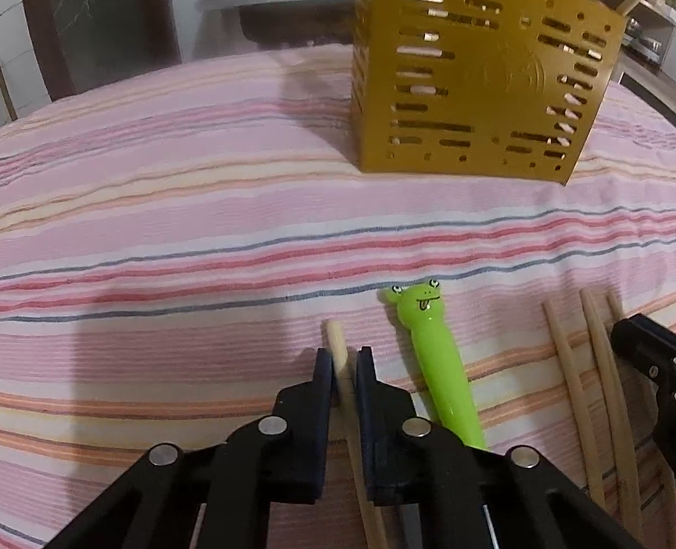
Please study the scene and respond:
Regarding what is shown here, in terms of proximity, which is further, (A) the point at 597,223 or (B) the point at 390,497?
(A) the point at 597,223

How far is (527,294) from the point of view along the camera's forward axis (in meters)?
0.147

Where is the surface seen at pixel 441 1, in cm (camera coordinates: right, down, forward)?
(4.6, -12.4, 11.9)

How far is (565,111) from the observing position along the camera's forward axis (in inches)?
6.39

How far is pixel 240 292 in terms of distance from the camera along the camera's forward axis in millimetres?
145

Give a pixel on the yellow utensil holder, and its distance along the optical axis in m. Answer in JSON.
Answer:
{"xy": [480, 82], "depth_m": 0.152}

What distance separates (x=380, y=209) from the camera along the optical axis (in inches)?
6.91

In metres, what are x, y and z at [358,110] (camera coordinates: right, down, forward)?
(0.012, -0.096, 0.190)

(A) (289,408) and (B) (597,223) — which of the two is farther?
(B) (597,223)

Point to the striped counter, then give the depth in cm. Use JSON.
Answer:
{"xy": [173, 230], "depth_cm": 16.4}

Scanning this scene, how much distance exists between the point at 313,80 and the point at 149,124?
139 millimetres

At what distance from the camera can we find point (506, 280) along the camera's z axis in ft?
0.497

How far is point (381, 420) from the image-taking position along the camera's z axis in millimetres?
81

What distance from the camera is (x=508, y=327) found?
13.7 centimetres

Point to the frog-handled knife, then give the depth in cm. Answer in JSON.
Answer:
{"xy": [435, 360], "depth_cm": 12.0}

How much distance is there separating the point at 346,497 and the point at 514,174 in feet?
0.669

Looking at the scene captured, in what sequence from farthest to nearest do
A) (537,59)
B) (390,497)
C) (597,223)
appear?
1. (597,223)
2. (537,59)
3. (390,497)

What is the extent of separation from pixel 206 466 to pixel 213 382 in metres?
0.059

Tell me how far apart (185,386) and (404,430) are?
0.284ft

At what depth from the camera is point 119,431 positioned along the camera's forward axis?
0.106 m
